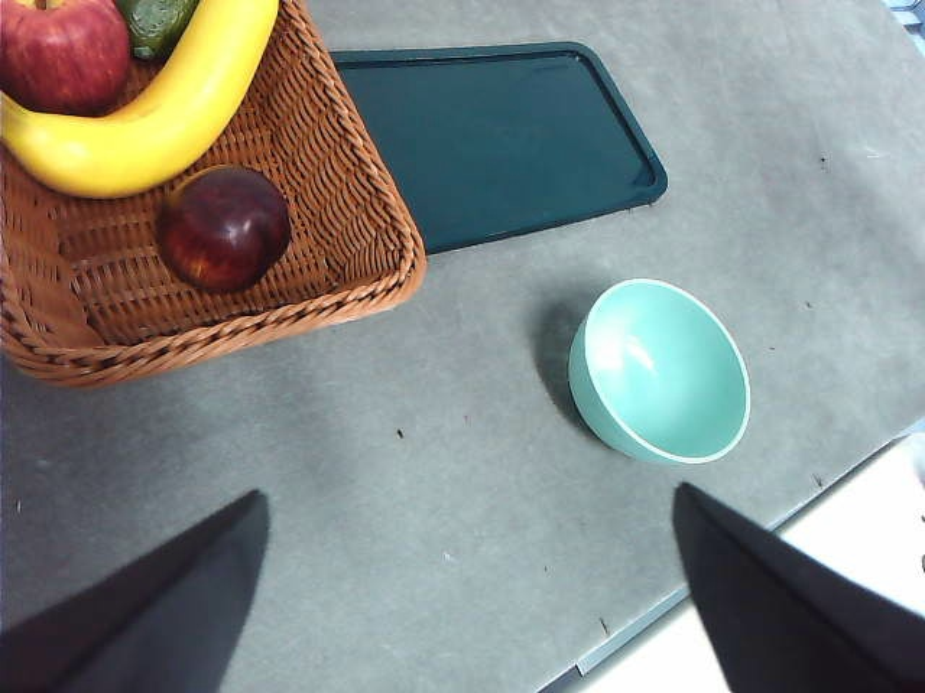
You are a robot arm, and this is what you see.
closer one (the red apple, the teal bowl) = The red apple
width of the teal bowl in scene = 118 millimeters
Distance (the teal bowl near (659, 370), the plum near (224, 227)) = 296 millimeters
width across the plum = 66 millimeters
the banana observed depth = 336 millimeters
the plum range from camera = 312 millimeters
